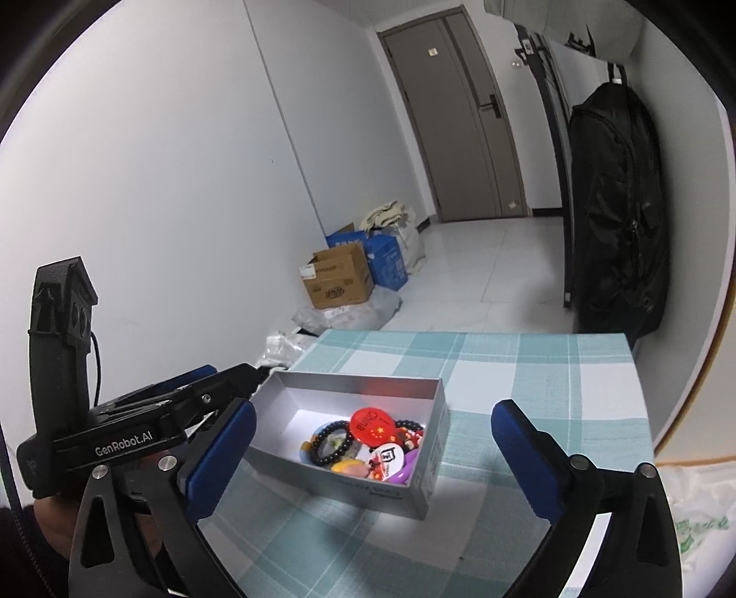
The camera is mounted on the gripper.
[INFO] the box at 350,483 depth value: 16.2 centimeters
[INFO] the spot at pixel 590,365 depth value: 23.1 centimeters
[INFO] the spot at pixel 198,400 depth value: 11.6 centimeters
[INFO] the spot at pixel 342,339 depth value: 43.0 centimeters
